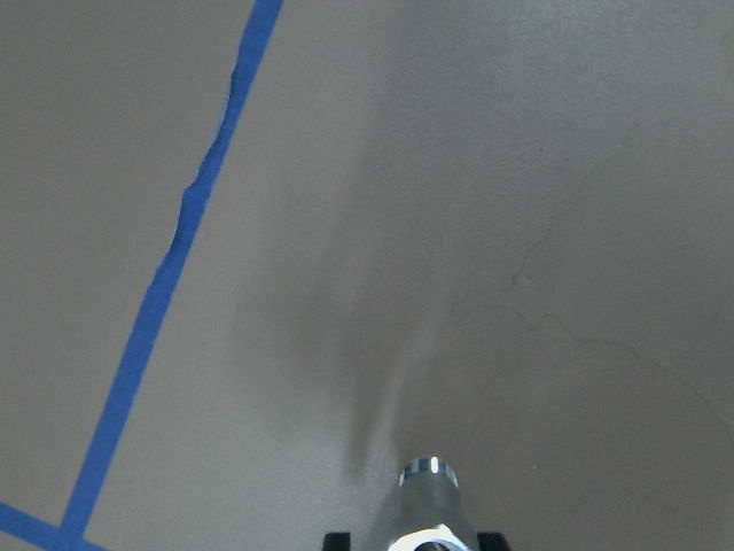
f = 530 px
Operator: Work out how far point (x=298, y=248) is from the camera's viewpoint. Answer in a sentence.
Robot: The estimated depth of point (x=298, y=248) from the camera is 7.7 inches.
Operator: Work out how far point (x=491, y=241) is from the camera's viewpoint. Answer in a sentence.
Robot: The estimated depth of point (x=491, y=241) from the camera is 7.5 inches.
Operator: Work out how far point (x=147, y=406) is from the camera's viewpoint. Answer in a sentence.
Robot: The estimated depth of point (x=147, y=406) from the camera is 7.9 inches.
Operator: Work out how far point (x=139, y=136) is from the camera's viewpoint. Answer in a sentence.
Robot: The estimated depth of point (x=139, y=136) from the camera is 7.9 inches.
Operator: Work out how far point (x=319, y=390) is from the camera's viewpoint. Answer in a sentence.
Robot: The estimated depth of point (x=319, y=390) from the camera is 7.7 inches.
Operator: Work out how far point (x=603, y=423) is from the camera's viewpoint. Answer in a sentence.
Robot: The estimated depth of point (x=603, y=423) from the camera is 7.4 inches.
